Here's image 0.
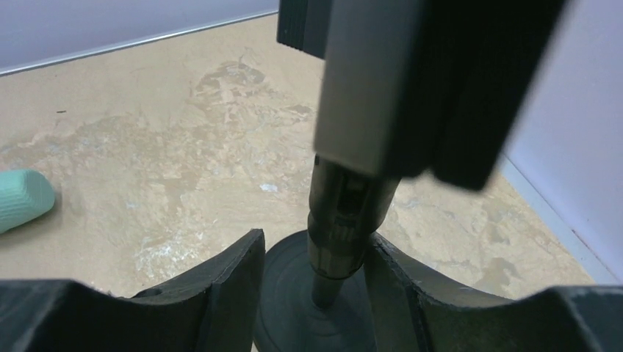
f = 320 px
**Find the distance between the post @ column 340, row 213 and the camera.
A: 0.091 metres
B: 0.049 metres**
A

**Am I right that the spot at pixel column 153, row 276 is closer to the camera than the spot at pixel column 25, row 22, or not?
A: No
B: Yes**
B

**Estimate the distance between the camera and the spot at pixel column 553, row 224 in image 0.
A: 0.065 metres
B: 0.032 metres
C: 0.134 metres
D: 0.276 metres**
D

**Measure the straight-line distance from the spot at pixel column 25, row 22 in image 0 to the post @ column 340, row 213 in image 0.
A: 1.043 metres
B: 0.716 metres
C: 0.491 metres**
C

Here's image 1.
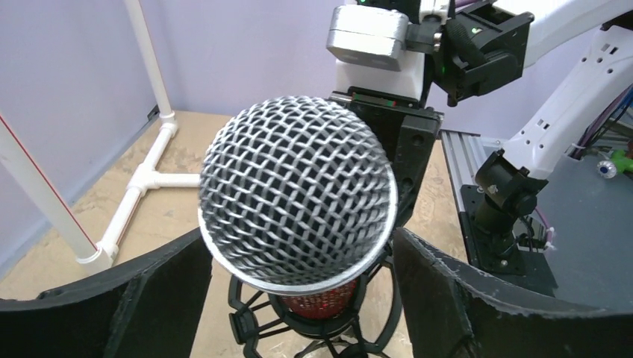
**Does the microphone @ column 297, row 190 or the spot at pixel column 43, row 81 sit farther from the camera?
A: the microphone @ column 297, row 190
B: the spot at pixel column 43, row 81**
B

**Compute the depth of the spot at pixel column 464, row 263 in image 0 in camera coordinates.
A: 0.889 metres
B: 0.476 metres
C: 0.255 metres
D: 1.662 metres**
C

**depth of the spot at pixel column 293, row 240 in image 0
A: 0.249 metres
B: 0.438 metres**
A

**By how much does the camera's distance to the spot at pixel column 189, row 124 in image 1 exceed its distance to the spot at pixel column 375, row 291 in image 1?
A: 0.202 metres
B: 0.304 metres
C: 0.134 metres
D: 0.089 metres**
B

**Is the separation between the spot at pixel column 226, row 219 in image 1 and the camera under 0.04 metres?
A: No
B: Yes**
A

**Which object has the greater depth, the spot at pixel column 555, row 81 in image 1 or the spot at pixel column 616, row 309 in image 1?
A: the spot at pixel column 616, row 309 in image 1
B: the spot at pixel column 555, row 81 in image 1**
B

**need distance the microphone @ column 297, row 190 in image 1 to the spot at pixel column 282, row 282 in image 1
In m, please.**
0.024 metres.

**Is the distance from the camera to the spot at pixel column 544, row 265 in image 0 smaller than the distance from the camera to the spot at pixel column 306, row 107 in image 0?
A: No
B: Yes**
B

